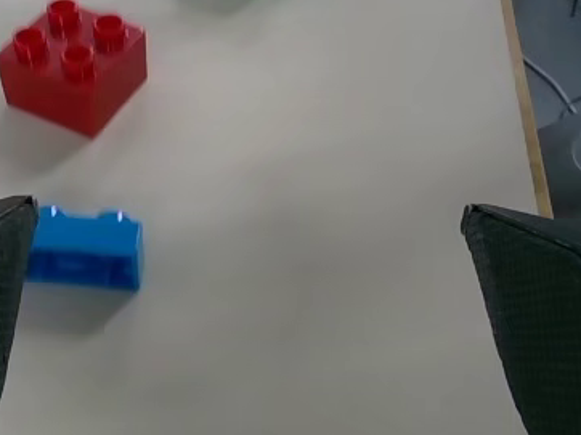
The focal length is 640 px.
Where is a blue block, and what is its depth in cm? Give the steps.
Location: (76, 251)
Edges: (83, 284), (89, 217)
Span in pixels = √((89 − 83)² + (284 − 217)²) = 67 px
True span ≈ 1.6 cm
Depth = focal length × true span ÷ span in pixels = 640 × 1.6 ÷ 67 = 15.3 cm
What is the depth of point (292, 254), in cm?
14.9
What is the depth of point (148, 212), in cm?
16.2
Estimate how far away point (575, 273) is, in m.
0.073
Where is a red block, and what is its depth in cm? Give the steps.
Location: (69, 68)
Edges: (13, 40), (137, 89)
Span in pixels = √((137 − 13)² + (89 − 40)²) = 133 px
True span ≈ 3.8 cm
Depth = focal length × true span ÷ span in pixels = 640 × 3.8 ÷ 133 = 18.3 cm
